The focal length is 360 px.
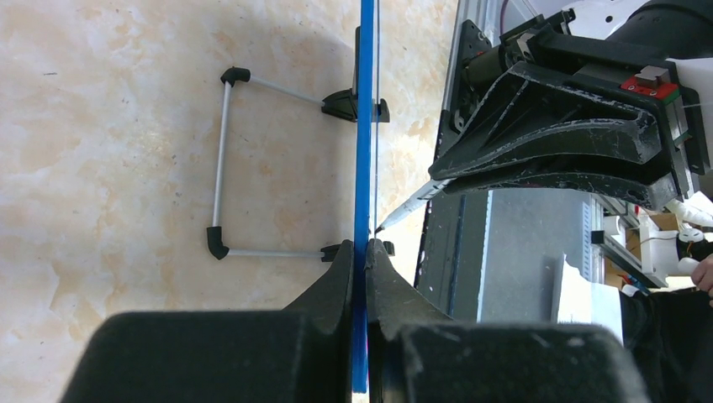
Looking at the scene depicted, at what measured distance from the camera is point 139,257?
244mm

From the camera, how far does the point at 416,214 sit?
1.422 ft

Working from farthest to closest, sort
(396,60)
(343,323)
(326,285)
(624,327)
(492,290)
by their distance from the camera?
(624,327) > (492,290) > (396,60) > (326,285) > (343,323)

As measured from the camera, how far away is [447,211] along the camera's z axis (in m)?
0.47

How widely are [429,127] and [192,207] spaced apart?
31.3 cm

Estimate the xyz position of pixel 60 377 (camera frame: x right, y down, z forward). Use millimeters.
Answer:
(-177, 103, 211)

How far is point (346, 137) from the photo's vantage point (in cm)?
38.0

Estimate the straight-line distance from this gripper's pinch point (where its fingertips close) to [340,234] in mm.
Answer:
210

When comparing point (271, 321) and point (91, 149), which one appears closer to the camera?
point (271, 321)

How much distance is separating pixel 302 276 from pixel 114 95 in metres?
0.20

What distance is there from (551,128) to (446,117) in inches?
13.34

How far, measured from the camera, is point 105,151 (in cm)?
24.0

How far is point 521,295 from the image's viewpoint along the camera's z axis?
1.829 feet

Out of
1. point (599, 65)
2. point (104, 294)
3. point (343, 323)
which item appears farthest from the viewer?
point (104, 294)

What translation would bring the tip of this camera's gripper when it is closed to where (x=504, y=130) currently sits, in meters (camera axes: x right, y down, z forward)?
(0.083, -0.061, 0.062)

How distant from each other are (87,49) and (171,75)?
5.2cm

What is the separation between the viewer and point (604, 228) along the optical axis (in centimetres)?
84.4

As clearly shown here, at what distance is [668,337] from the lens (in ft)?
3.15

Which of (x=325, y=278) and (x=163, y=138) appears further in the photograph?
(x=163, y=138)

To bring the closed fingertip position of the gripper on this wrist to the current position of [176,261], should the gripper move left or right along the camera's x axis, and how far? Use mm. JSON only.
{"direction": "left", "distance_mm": 133}

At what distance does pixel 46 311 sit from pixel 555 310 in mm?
661

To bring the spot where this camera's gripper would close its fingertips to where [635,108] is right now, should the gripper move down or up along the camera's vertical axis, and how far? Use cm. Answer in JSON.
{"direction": "up", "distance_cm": 5.6}

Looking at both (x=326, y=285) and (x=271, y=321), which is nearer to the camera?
(x=271, y=321)

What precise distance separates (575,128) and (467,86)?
15.37 inches

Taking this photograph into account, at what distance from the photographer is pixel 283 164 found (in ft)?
1.07

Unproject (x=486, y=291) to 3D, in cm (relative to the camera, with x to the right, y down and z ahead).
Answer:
(17.0, 12.4, 49.8)

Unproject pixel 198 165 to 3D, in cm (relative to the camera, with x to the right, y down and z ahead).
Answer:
(-12.6, -2.7, 27.8)
